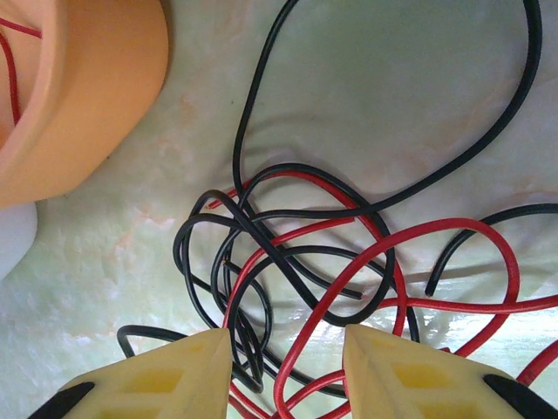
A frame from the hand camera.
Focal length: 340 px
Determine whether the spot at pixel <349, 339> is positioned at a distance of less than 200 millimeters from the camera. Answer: yes
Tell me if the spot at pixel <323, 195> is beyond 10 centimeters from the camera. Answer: yes
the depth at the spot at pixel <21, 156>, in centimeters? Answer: 12.2 centimeters
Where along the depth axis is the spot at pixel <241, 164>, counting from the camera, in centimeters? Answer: 15.7 centimeters
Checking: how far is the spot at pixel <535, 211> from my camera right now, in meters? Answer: 0.109 meters
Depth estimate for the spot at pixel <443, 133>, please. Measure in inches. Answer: 4.7 inches
